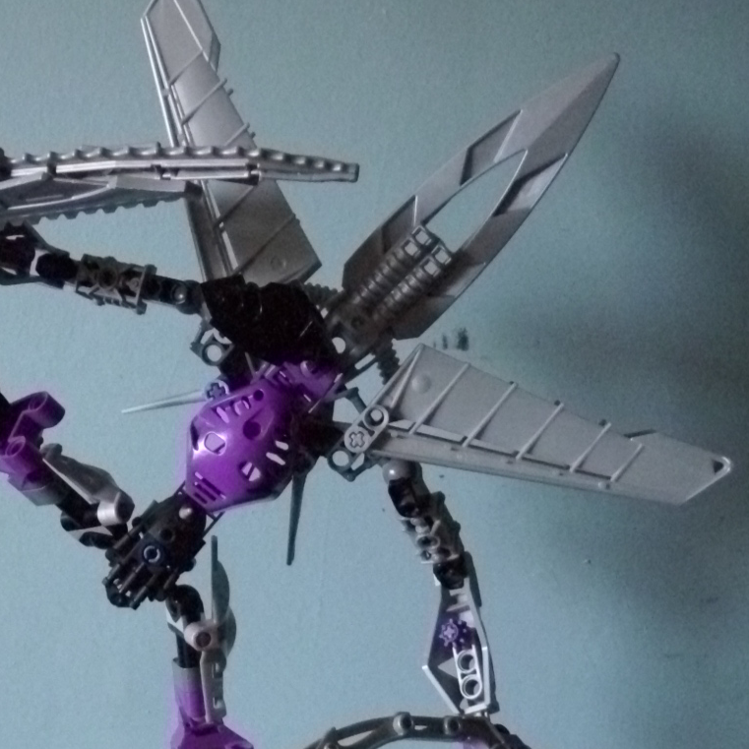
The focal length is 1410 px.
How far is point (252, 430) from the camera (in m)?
0.385
